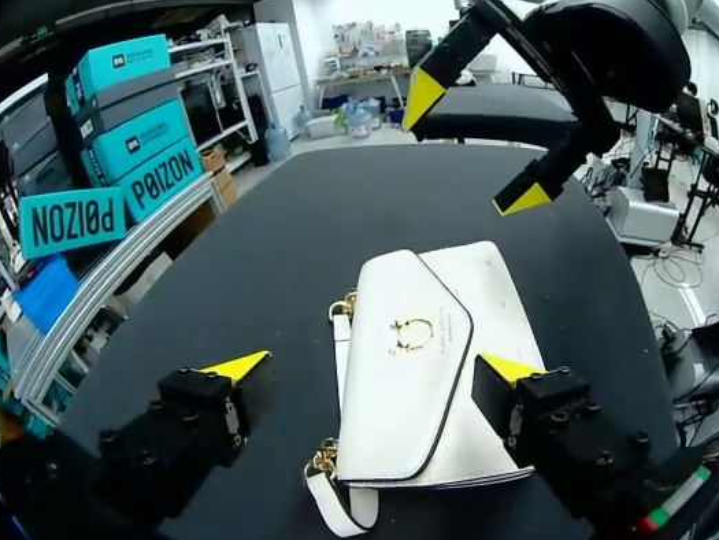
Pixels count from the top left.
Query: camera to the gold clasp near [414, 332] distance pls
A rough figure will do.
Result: About 20 cm.
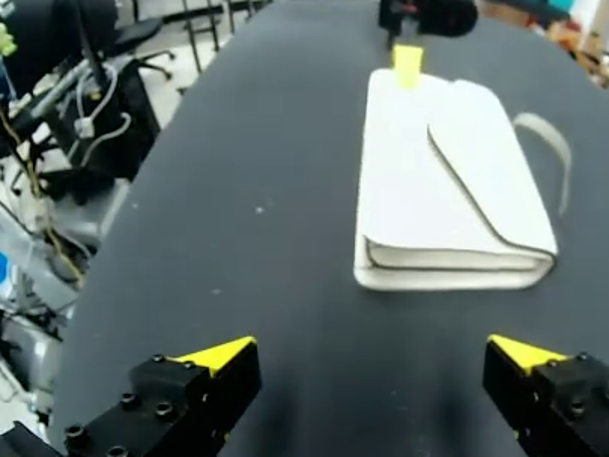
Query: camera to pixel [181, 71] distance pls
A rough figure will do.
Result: About 200 cm.
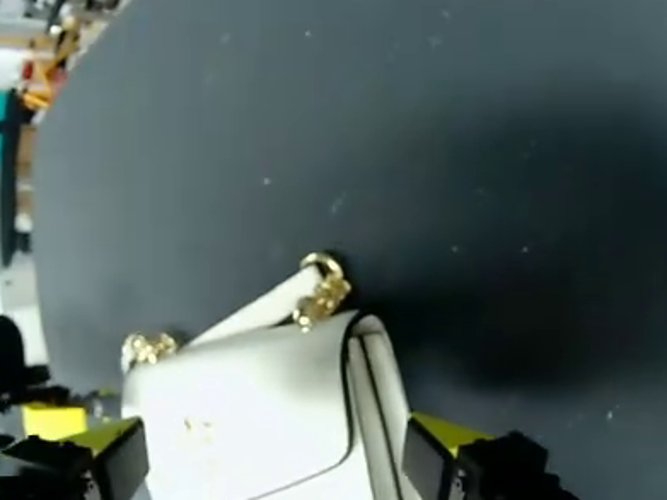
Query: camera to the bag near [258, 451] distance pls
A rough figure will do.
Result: About 14 cm.
